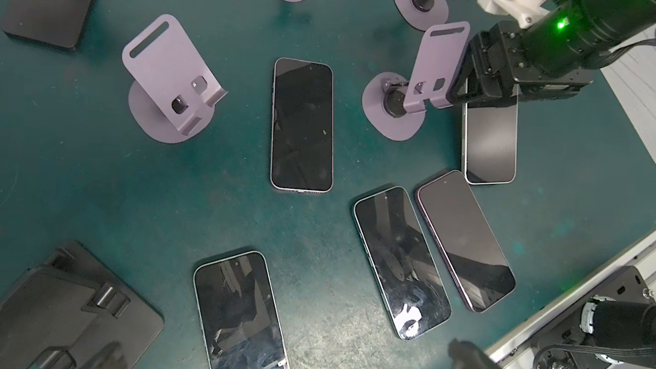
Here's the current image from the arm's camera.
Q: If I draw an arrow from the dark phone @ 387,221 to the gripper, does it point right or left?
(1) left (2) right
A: 1
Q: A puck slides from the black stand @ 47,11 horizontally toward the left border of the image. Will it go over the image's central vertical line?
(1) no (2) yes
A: 1
